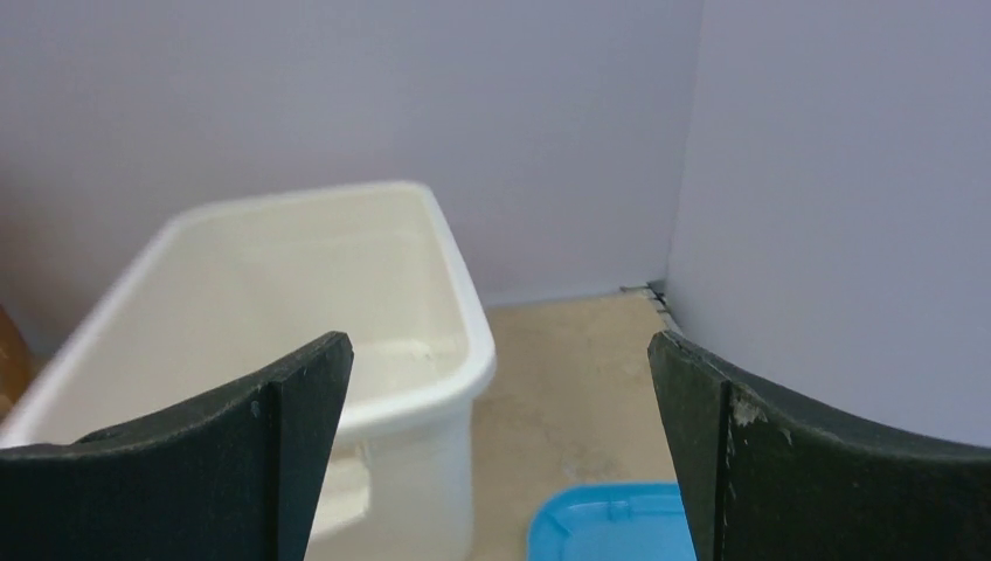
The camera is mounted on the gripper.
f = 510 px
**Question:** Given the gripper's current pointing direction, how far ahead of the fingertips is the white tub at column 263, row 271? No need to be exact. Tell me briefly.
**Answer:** Looks like 10 inches.

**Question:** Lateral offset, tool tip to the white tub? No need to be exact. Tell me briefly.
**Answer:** 9 inches left, more or less.

